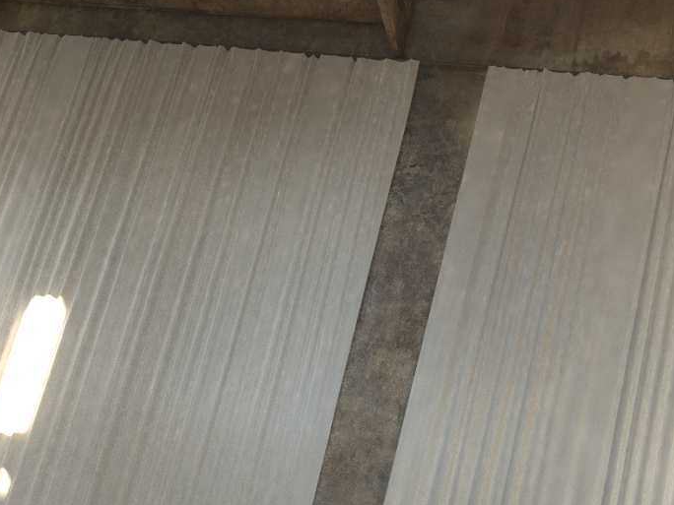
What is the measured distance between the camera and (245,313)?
38.8 feet

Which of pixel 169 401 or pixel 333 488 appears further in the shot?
pixel 169 401

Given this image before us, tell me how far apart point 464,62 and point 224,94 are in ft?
11.5

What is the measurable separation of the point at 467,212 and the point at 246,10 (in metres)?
4.93

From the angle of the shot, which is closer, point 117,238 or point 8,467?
point 8,467

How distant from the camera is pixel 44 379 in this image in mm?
12207

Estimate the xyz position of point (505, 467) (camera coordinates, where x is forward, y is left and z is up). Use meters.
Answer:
(10.03, -2.02, -2.54)

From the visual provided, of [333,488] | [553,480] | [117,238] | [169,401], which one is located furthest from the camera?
[117,238]

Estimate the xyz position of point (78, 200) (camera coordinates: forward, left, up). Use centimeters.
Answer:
(1327, 375, 71)

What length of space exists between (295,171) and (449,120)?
2260mm

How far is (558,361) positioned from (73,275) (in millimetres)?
6919

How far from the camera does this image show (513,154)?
11.8m

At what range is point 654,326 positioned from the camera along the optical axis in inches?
405

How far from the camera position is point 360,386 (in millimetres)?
11107

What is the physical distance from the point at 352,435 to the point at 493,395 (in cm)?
186

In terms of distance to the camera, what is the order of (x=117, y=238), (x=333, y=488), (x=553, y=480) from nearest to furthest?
(x=553, y=480), (x=333, y=488), (x=117, y=238)

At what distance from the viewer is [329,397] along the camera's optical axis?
11.0 m

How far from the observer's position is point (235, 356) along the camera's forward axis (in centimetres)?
1158

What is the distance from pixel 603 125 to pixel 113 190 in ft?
22.7

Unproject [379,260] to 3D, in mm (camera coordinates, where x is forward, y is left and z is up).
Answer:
(11821, -577, -109)

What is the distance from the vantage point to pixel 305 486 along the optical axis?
1054cm

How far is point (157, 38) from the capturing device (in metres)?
14.4

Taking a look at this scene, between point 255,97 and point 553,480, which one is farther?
point 255,97
